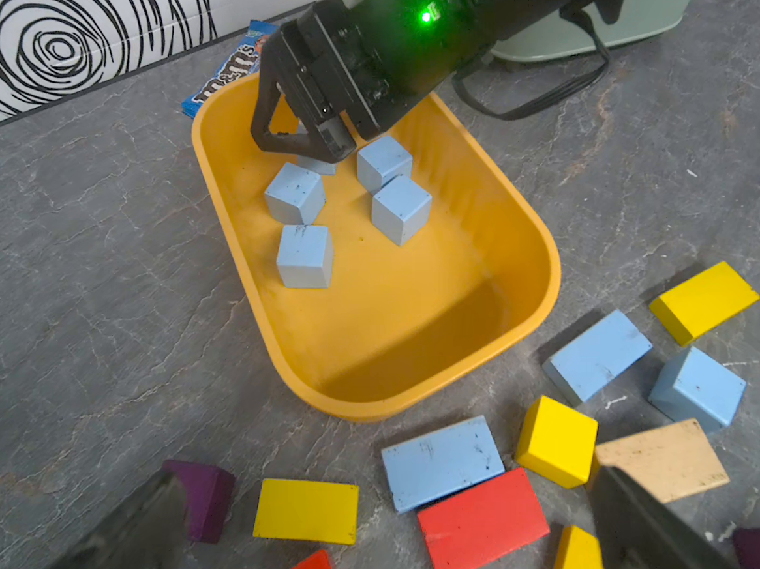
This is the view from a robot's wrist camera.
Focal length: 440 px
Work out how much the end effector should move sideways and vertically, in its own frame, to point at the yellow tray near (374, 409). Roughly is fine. 1 cm left; 7 cm down.
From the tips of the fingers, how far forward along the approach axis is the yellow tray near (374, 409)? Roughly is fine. Approx. 8 cm.
